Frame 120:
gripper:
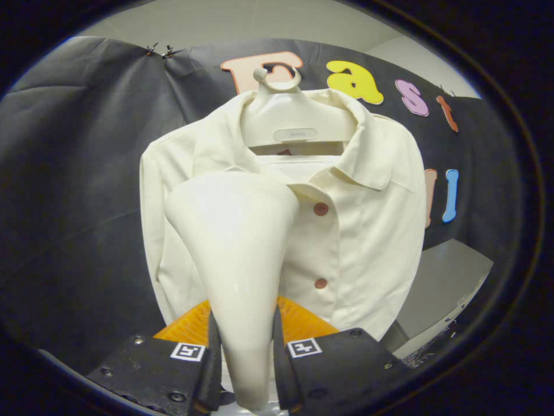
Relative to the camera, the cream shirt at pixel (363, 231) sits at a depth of 7.9 in.
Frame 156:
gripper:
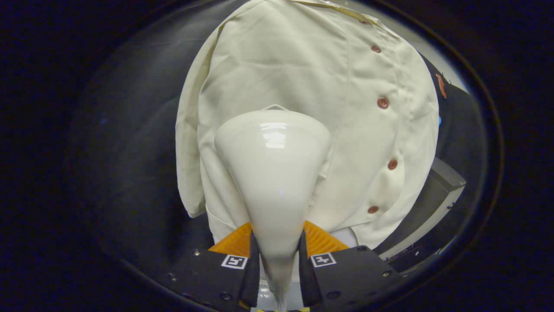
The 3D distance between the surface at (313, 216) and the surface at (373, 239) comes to 5.3 in.
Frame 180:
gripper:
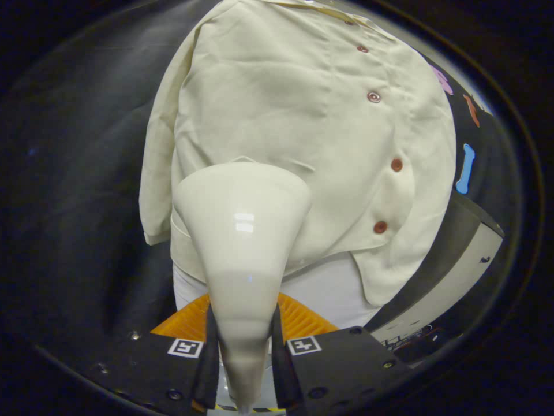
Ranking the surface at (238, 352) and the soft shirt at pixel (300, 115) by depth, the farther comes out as the soft shirt at pixel (300, 115).
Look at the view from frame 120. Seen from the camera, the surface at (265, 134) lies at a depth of 7.5 in.
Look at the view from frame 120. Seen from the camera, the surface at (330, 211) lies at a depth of 7.3 in.
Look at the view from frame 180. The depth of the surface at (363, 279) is 7.1 in.
